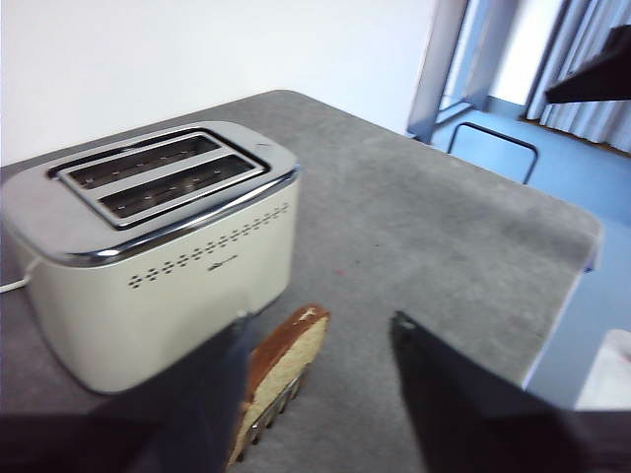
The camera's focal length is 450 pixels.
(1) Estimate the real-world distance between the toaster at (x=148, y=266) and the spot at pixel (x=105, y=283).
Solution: 3.1 centimetres
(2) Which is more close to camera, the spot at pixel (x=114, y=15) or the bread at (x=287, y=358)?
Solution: Going with the bread at (x=287, y=358).
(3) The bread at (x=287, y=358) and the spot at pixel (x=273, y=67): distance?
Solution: About 94.6 centimetres, straight-line.
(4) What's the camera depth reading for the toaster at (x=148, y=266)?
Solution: The toaster at (x=148, y=266) sits about 33.8 centimetres away.
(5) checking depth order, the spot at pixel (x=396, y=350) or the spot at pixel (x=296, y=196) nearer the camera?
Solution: Closer: the spot at pixel (x=396, y=350)
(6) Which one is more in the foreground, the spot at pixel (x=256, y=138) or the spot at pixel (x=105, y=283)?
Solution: The spot at pixel (x=105, y=283) is in front.
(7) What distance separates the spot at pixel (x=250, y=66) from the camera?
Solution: Somewhere near 105.0 centimetres.
